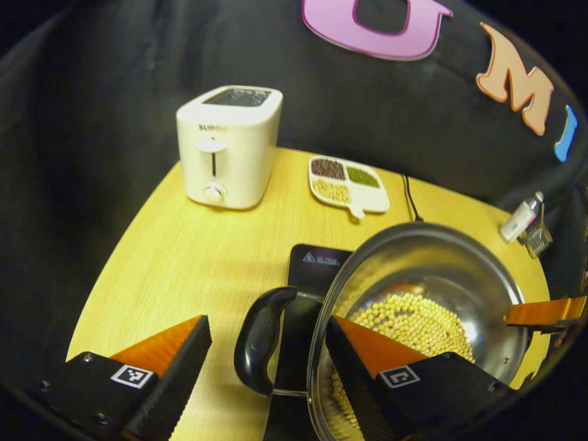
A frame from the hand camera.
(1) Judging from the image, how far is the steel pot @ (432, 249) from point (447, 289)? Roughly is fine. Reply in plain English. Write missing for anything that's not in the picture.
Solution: The distance from the steel pot @ (432, 249) to point (447, 289) is 77 millimetres.
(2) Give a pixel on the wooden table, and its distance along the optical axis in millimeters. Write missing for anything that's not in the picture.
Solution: (167, 263), 243 millimetres
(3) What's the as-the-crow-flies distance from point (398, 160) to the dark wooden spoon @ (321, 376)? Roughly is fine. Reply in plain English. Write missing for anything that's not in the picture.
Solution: missing
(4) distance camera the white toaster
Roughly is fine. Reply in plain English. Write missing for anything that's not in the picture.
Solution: The depth of the white toaster is 251 millimetres.
